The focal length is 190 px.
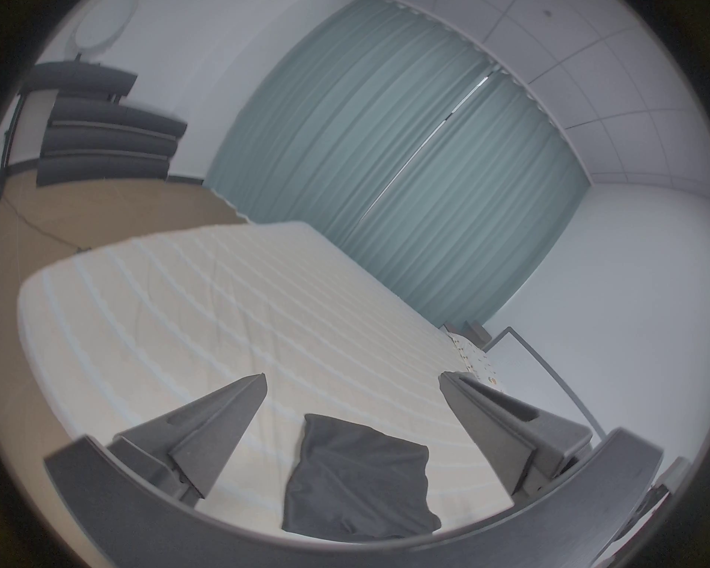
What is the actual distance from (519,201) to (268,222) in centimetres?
238.7

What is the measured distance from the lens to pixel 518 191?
1.360 m

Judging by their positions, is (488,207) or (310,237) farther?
(488,207)

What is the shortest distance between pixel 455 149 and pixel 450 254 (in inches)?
36.29

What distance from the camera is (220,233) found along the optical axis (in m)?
0.544

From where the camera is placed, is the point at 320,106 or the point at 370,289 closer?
the point at 370,289

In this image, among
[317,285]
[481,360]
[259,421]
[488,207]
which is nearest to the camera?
[259,421]

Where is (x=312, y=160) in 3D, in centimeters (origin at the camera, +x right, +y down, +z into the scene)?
(-36.4, -105.6, 146.4)

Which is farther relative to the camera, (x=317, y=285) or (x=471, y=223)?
(x=471, y=223)

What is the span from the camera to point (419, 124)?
1284 millimetres

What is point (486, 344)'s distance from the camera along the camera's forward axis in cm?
160.4

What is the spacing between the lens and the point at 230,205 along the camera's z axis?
1633 mm

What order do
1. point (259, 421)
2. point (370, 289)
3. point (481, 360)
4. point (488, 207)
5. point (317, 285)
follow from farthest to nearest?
point (488, 207) → point (481, 360) → point (370, 289) → point (317, 285) → point (259, 421)

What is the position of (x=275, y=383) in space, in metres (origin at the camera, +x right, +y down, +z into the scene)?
(-0.147, 0.184, 0.318)

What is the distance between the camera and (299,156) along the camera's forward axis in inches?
57.28

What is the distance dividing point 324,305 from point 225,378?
41.5 cm

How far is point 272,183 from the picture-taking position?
1.548 m

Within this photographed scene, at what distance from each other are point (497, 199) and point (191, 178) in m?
2.903

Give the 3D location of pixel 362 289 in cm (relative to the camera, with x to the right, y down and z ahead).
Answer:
(3.9, 2.9, 104.4)

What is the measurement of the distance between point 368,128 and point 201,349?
180.3 centimetres

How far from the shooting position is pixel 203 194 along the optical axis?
141.1 cm

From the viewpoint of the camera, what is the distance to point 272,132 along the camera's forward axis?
1377 mm

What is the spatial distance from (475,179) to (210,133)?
7.959 feet
